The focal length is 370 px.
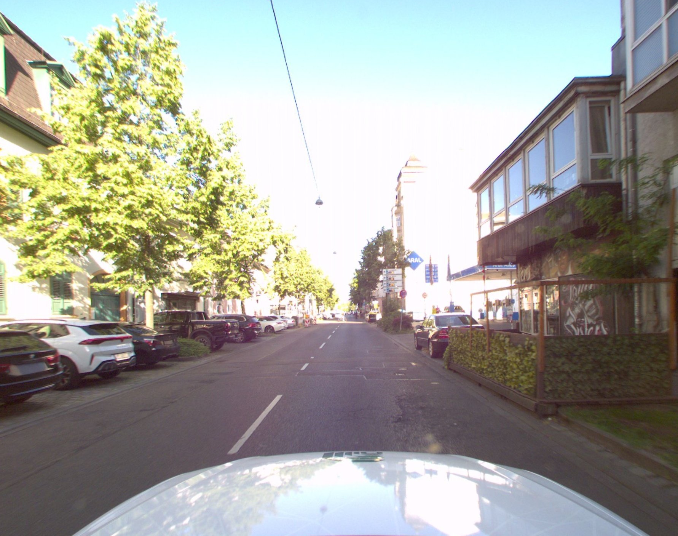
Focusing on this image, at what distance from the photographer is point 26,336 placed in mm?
6740

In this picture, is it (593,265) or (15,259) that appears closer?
(593,265)

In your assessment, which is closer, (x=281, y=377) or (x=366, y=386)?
(x=366, y=386)

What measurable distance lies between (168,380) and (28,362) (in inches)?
130

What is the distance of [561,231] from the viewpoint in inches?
411

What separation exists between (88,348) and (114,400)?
76.5 inches

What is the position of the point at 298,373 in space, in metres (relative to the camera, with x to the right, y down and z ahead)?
(-1.03, 2.69, 9.26)

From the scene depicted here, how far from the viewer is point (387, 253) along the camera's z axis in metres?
36.6

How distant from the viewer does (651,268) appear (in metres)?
8.81

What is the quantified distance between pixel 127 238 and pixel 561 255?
1527 cm

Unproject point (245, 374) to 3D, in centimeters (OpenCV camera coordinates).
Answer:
(-240, 274, 936)

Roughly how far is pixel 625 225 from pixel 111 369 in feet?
41.3

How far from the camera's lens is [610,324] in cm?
998

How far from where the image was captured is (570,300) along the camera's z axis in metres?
11.9

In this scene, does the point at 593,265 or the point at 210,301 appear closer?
the point at 593,265

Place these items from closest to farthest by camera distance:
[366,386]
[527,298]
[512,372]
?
[512,372], [366,386], [527,298]

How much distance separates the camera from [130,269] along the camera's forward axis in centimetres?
1513

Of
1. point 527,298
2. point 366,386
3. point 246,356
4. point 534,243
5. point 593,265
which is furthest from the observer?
point 527,298

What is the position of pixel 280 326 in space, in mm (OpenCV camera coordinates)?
(-4607, 4626, 29009)

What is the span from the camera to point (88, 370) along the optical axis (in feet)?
26.9

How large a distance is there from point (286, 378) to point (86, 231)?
9.53 metres

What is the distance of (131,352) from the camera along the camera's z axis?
31.0 ft

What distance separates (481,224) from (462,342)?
34.8 ft
